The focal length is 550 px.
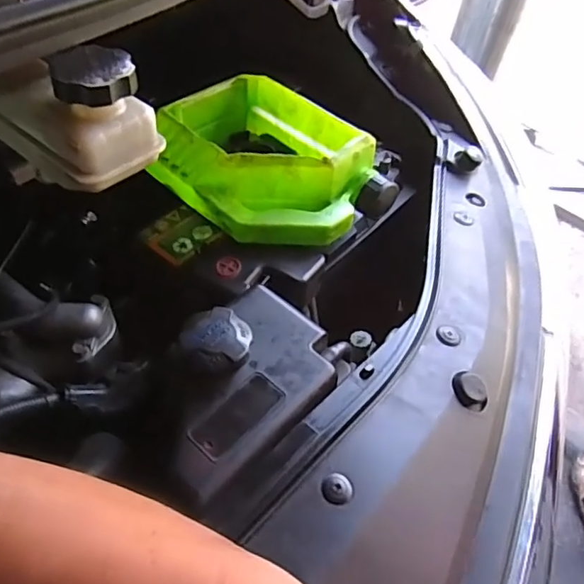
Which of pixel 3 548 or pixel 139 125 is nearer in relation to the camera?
pixel 3 548

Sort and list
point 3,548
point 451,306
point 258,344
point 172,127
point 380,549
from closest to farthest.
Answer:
point 3,548, point 380,549, point 258,344, point 451,306, point 172,127

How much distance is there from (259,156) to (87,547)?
1.176ft

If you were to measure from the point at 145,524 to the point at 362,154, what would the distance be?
0.387 m

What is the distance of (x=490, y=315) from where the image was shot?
0.458 metres

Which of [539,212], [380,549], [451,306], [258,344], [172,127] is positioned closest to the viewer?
[380,549]

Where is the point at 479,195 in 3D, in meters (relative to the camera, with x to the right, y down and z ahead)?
(0.188, -0.097, 0.570)

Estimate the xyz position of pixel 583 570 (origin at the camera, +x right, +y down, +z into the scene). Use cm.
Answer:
(73.1, 70.3, 145.3)

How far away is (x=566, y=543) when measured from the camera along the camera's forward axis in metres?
1.463

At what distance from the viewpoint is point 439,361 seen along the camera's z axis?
0.408 m

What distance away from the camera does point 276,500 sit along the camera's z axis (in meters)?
0.324

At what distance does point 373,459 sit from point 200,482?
10.8 cm

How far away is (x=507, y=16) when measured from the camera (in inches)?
51.57

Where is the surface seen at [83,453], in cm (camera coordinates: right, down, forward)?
(-17.3, 13.3, 44.2)

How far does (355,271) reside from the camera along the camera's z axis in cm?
64.3

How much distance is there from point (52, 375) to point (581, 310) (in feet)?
6.562

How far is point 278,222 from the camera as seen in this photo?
0.479m

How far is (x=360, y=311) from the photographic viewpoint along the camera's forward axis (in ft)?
2.098

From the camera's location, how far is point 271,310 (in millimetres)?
420

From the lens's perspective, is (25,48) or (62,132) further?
(62,132)

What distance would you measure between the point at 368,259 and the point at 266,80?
0.228 meters

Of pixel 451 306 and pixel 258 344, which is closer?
pixel 258 344

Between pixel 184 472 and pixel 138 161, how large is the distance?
237 mm
